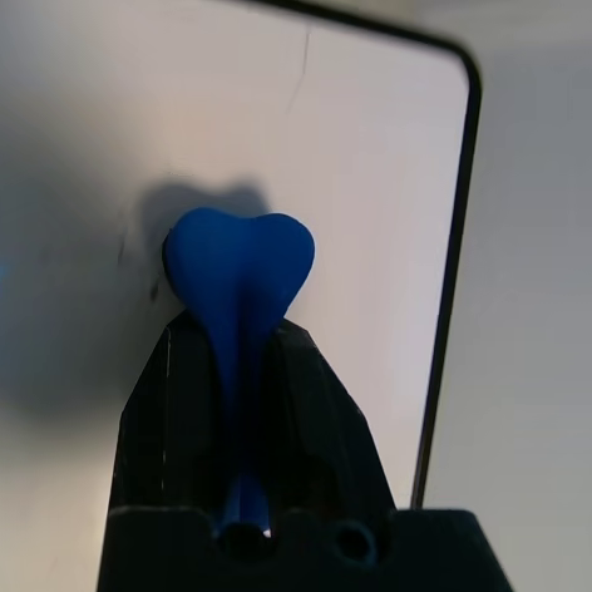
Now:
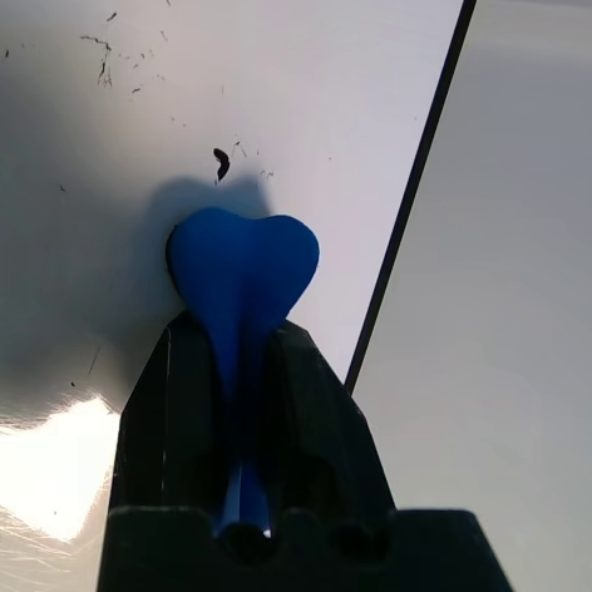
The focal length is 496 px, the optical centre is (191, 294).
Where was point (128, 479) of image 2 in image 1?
on the gripper
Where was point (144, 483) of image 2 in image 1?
on the gripper
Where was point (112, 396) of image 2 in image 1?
hidden
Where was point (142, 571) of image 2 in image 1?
on the gripper
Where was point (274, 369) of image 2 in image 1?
on the gripper
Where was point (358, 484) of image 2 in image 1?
on the gripper
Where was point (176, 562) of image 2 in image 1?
on the gripper
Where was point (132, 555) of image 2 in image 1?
on the gripper
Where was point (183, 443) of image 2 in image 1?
on the gripper
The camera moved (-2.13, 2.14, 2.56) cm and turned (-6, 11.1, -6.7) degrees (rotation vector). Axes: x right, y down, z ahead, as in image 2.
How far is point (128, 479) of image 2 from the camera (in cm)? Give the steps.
In image 1: it moves with the camera, so can't triangulate
Depth: about 7.9 cm
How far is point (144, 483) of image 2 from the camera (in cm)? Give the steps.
In image 1: it moves with the camera, so can't triangulate
Depth: about 7.8 cm
